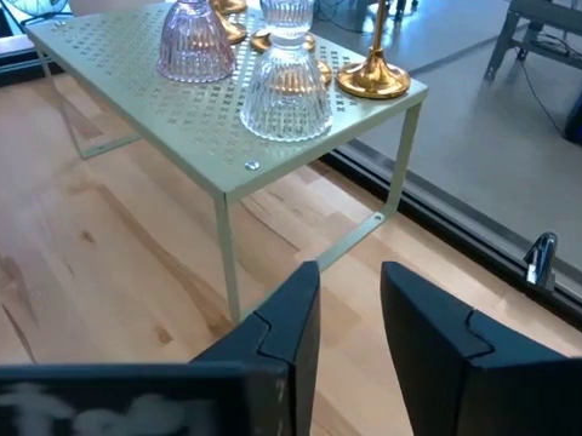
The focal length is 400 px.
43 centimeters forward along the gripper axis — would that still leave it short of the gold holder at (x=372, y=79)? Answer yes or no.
no

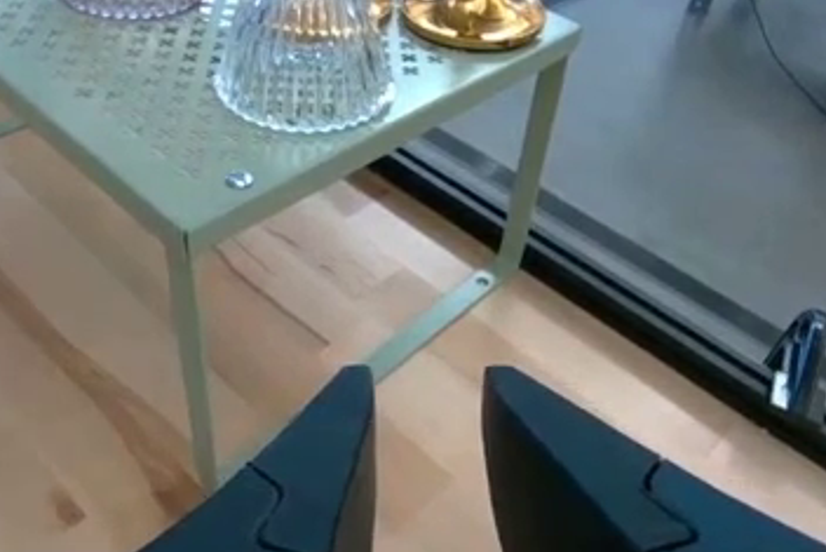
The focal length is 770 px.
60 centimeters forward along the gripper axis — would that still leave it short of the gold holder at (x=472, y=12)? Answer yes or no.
no

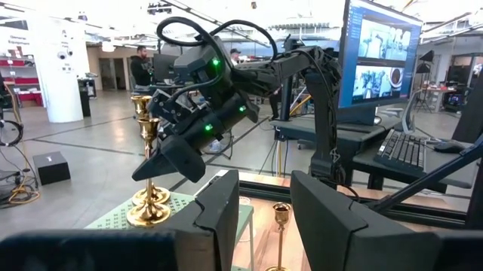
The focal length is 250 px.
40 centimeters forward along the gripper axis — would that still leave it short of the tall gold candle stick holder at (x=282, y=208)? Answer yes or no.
no

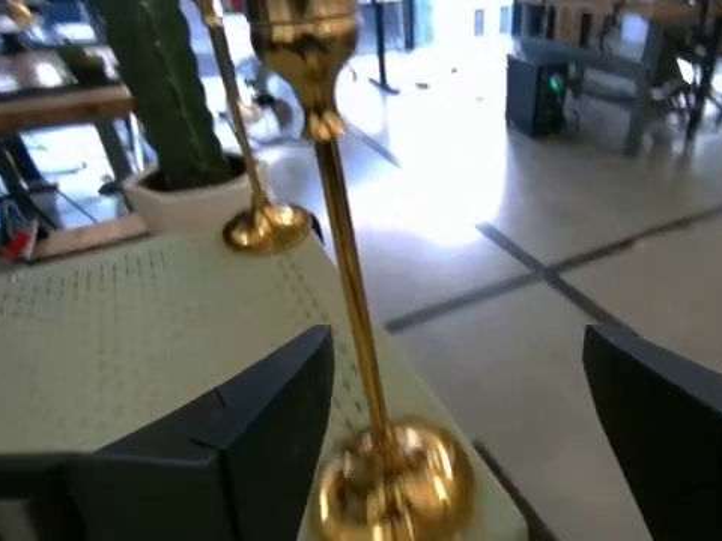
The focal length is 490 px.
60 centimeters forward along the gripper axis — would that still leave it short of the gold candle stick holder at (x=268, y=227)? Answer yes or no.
no

